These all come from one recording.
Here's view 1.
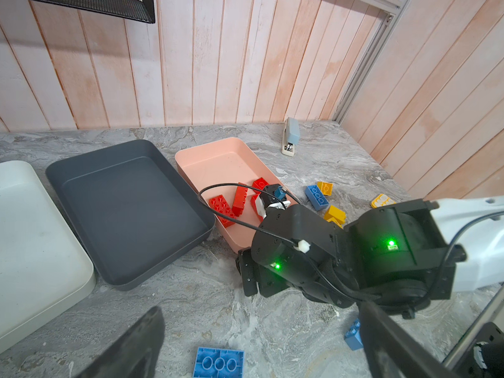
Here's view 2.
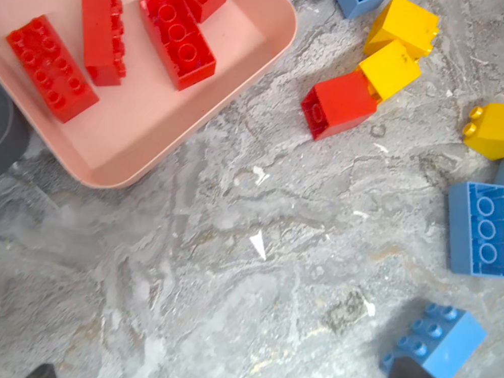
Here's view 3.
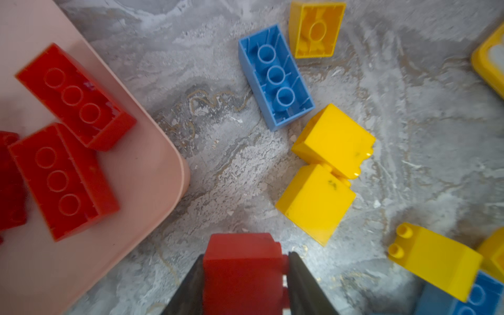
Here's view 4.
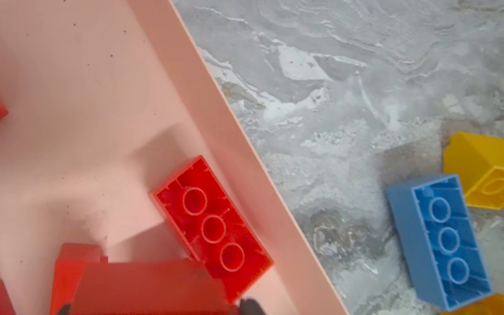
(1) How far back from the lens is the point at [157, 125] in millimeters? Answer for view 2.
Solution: Approx. 251 mm.
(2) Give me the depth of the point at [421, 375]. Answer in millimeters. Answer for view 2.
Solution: Approx. 87 mm.
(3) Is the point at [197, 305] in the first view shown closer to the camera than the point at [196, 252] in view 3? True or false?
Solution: False.
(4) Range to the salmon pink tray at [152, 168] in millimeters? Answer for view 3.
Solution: Approx. 137 mm.
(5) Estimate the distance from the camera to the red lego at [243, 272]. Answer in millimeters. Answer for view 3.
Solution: Approx. 82 mm.
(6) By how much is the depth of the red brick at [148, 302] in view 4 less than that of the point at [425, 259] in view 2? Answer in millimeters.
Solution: 189 mm.
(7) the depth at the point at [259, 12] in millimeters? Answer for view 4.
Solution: Approx. 227 mm.
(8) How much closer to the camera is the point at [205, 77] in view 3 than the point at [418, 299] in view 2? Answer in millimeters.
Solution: 123 mm.
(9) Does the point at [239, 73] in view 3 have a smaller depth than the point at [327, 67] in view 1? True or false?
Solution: True.
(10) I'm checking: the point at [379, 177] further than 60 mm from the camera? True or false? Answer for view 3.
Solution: True.
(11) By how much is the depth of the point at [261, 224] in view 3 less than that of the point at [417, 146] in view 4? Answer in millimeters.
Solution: 125 mm.
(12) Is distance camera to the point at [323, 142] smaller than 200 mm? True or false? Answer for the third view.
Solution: True.
